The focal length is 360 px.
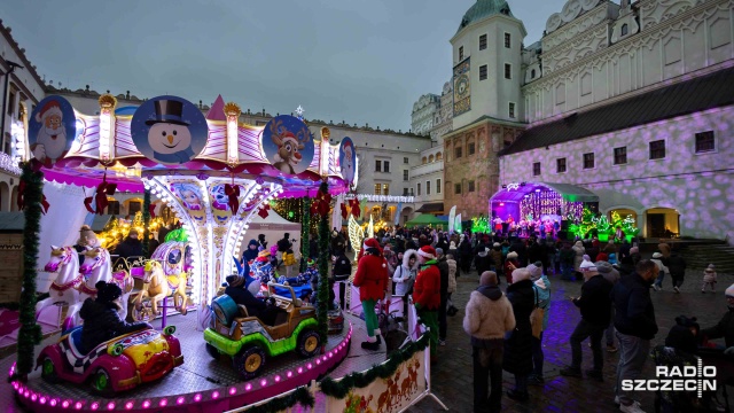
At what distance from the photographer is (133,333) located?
4.49 m

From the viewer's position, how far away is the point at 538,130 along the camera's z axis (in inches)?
1153

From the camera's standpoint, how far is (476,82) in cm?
3195

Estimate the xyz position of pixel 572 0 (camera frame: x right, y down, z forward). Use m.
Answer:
(15.77, -15.77, 27.27)

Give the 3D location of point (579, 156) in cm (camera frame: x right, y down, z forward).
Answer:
(1442, -338, 2412)

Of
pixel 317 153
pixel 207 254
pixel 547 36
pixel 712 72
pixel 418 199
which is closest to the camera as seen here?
pixel 317 153

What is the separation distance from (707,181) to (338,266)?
1988 cm

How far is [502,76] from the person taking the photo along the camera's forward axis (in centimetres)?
3088

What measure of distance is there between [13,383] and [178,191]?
156 inches

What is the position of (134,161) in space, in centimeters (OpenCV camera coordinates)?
(-329, -64, 504)

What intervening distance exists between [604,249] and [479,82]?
21.7 metres

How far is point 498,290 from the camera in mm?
4348

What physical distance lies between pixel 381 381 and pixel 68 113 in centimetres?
521

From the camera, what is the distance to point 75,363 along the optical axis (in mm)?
4383

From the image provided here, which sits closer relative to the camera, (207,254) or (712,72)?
(207,254)

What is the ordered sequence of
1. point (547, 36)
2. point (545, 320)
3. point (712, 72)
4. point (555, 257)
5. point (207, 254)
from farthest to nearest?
1. point (547, 36)
2. point (712, 72)
3. point (555, 257)
4. point (207, 254)
5. point (545, 320)

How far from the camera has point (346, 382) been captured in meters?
3.44

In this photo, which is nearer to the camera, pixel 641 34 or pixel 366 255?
pixel 366 255

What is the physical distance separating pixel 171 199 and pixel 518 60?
107 ft

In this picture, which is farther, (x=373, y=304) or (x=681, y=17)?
(x=681, y=17)

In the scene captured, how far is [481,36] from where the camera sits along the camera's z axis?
31.8 meters

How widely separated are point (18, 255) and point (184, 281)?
18.9ft

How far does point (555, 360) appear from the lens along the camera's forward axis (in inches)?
238
